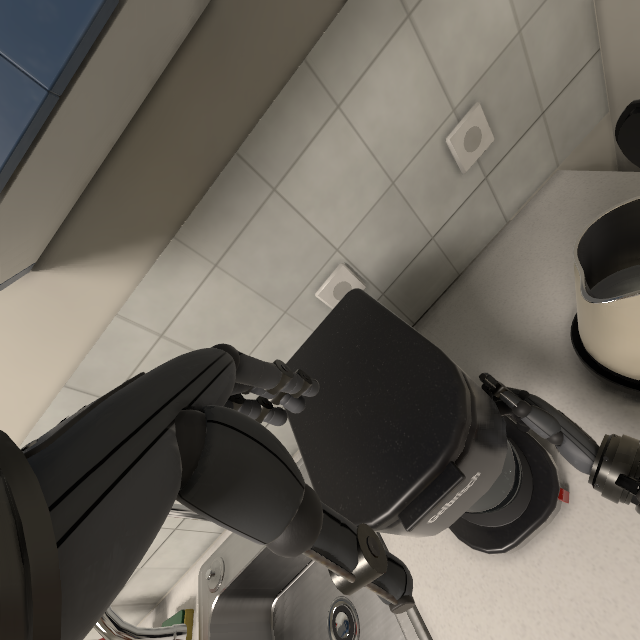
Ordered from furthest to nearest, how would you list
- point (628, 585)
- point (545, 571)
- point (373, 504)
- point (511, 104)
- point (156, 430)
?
1. point (511, 104)
2. point (545, 571)
3. point (628, 585)
4. point (373, 504)
5. point (156, 430)

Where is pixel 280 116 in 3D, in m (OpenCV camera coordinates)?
(-0.055, -0.283, 0.405)

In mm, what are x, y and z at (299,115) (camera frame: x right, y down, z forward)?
(-29, -290, 412)

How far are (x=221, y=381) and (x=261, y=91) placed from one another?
0.442 m

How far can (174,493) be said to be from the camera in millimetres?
63

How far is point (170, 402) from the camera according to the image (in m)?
0.073

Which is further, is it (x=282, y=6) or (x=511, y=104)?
(x=511, y=104)

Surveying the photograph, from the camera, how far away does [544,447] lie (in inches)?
16.54

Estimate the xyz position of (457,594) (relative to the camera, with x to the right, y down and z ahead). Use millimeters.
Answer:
(192, 384, 407)

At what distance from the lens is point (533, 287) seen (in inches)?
21.40

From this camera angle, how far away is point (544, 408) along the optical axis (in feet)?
1.066

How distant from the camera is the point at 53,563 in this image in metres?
0.039

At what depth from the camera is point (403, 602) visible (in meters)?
0.093

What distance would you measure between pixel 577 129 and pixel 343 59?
0.535m

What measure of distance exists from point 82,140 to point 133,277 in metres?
0.210

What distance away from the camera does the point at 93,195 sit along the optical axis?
37.6 cm

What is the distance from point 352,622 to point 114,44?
0.969 m

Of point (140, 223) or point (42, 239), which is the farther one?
point (140, 223)

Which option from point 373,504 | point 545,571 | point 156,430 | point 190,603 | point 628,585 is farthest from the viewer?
point 190,603

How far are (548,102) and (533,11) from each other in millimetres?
147

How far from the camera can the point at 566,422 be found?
1.019ft

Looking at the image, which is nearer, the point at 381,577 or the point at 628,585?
the point at 381,577

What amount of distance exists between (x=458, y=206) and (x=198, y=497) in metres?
0.651
